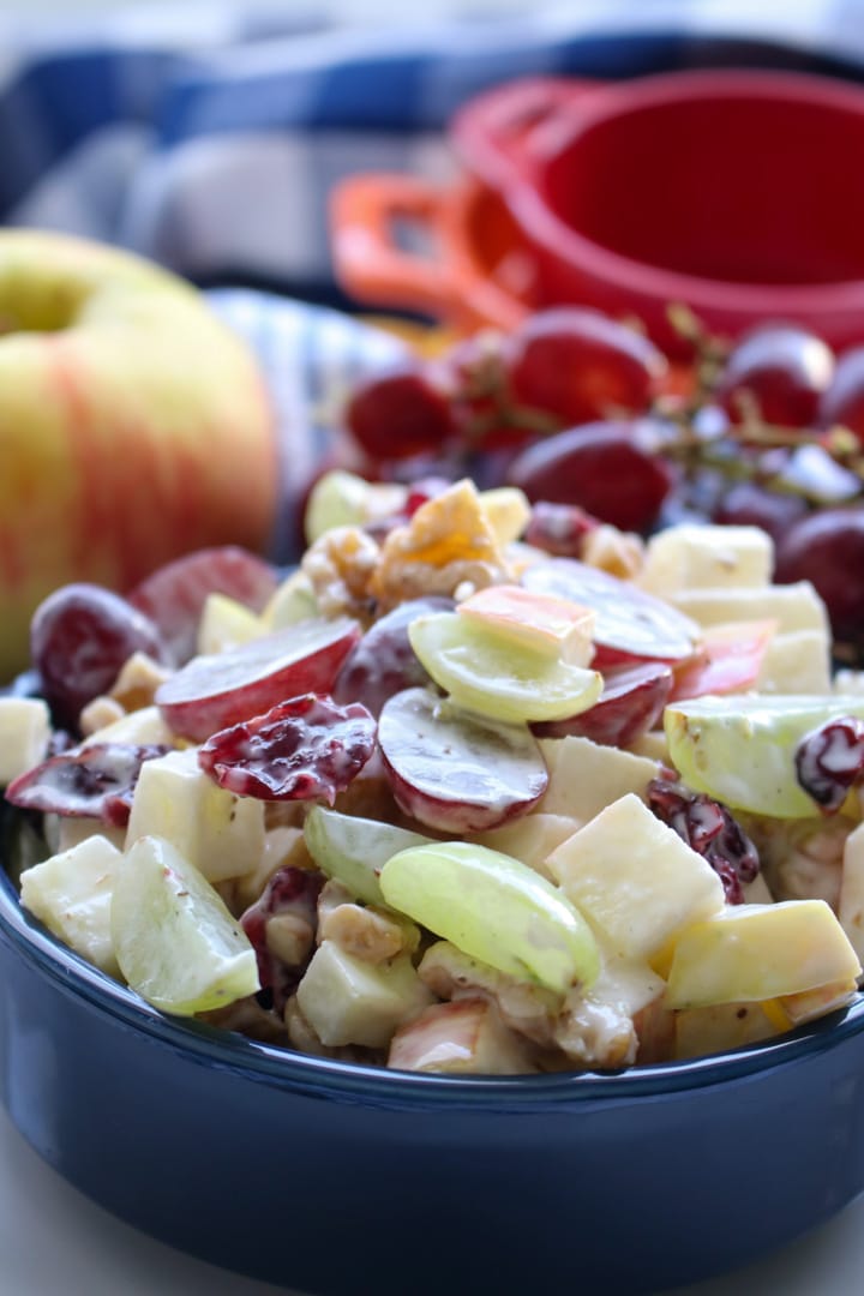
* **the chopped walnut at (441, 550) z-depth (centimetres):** 28.2
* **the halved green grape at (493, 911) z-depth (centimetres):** 24.0
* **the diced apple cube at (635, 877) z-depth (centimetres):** 24.7
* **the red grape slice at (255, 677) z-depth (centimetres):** 27.1
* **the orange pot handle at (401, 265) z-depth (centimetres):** 44.5
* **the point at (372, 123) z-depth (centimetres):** 57.8
